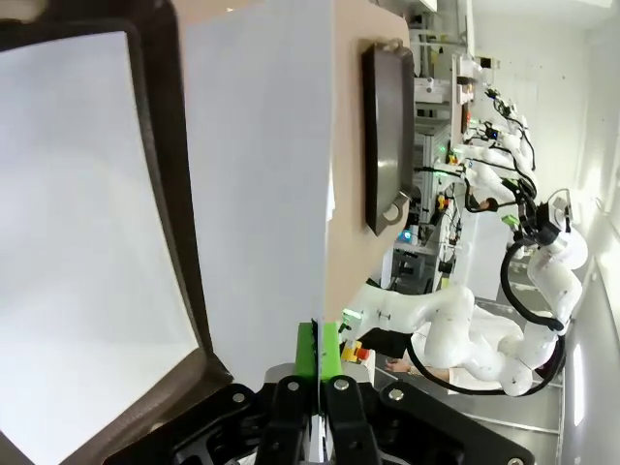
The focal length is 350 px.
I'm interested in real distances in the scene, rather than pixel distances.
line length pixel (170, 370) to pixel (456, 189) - 96.9 inches
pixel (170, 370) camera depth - 12.2 inches
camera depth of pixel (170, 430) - 3.1 inches
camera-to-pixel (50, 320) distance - 7.7 inches
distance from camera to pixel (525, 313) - 27.8 inches
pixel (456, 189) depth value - 94.3 inches
